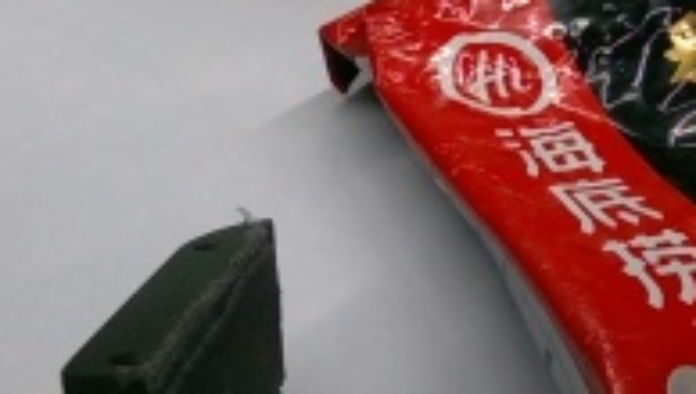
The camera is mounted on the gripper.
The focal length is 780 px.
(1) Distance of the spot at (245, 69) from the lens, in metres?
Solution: 0.231 metres
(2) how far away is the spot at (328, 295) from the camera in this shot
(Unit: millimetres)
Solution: 168 millimetres
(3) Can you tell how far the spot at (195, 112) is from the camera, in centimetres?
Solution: 22.0 centimetres
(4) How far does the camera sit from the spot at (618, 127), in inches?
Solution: 6.4 inches
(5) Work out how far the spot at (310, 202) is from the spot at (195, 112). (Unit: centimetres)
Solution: 5.0 centimetres
